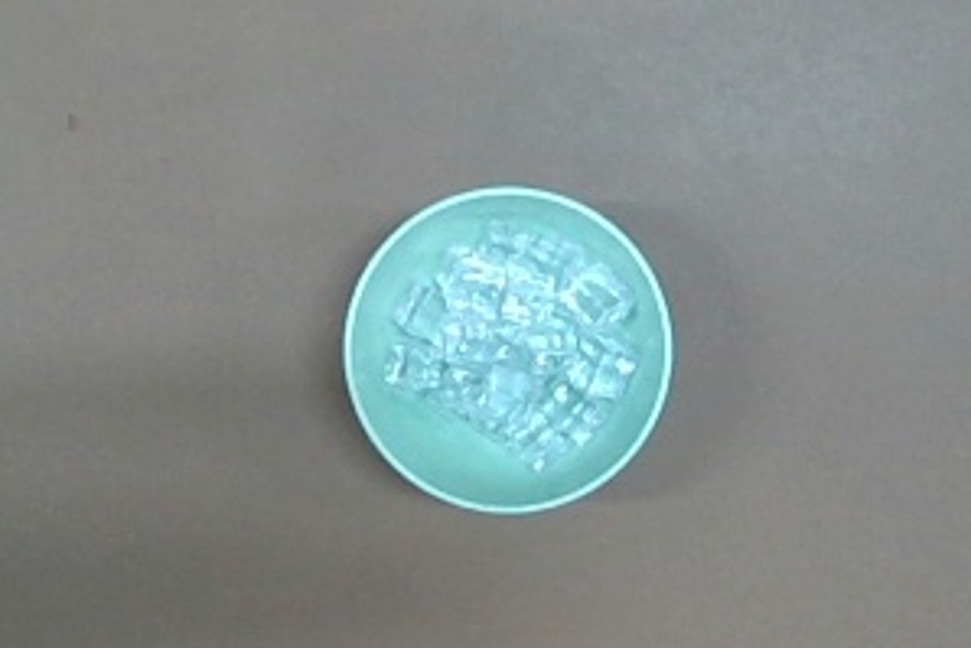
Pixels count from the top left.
**Measure the width of the green bowl at (464,467) from the image. (Unit: cm) Don't use digits.**
Fourteen centimetres

**Looking at this photo, what's the depth of the green bowl at (464,467) (cm)? Don't use digits.**
Fifty-five centimetres

